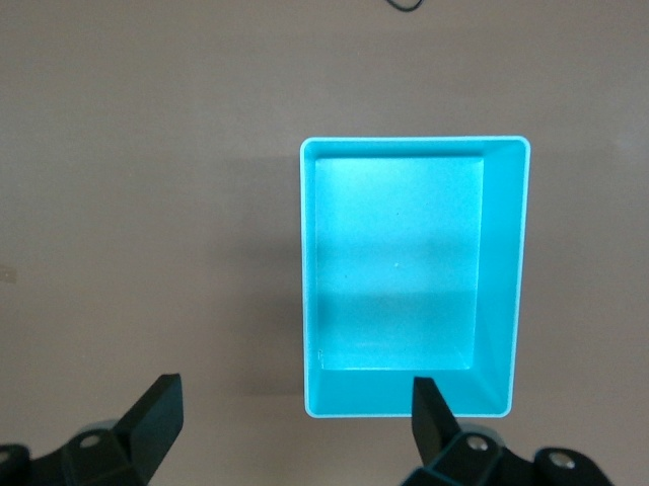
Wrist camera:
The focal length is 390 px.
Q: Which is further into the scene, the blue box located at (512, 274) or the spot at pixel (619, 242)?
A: The spot at pixel (619, 242).
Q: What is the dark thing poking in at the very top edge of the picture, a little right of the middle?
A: A curved black loop, like a cable
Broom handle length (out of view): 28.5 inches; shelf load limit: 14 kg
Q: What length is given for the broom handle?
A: The broom handle's length is given as 28.5 inches.
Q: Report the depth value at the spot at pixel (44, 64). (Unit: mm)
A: 500 mm.
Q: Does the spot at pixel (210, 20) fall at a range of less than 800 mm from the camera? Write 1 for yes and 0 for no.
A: 1
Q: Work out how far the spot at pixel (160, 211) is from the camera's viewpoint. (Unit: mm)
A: 525 mm.
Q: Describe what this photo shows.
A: An empty bright blue rectangular tray sits on a plain grey-brown surface, with two black gripper fingers reaching in from the bottom and a dark loop at the top edge.
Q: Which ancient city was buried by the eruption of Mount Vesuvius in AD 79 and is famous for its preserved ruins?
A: Pompeii
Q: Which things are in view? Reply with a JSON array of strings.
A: ["blue tray", "black gripper fingers", "dark curved loop", "grey-brown surface"]
